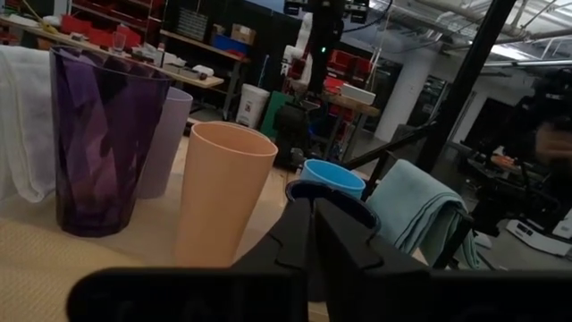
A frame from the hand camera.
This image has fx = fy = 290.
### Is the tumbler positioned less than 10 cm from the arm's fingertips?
No

